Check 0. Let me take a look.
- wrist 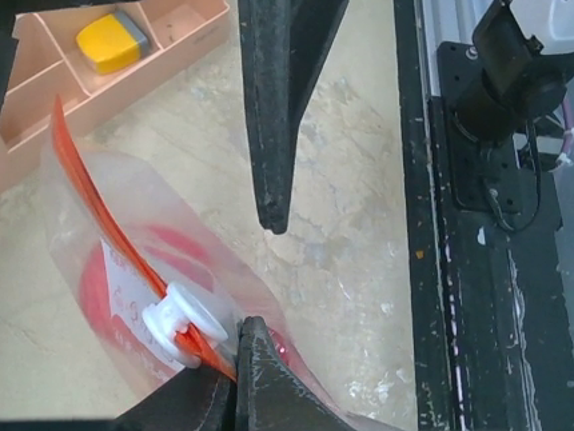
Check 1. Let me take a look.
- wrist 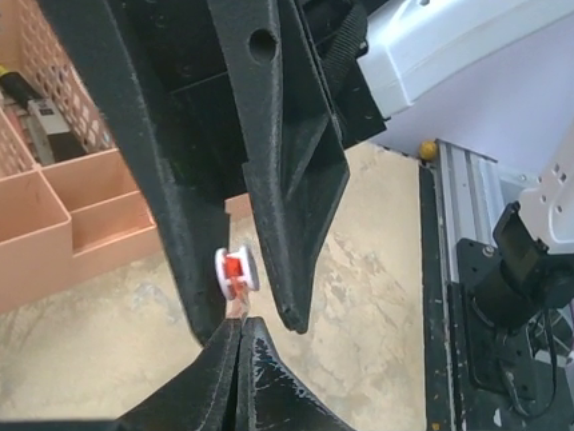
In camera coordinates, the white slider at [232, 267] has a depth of 14 cm.
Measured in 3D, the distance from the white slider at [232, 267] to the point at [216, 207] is 4 cm.
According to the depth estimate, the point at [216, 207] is 18 cm from the camera.
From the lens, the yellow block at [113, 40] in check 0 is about 45 cm away.
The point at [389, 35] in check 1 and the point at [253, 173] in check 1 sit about 16 cm from each other.
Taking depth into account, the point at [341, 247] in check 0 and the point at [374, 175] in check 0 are 9 cm apart.
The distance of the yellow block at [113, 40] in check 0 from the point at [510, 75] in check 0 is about 33 cm.
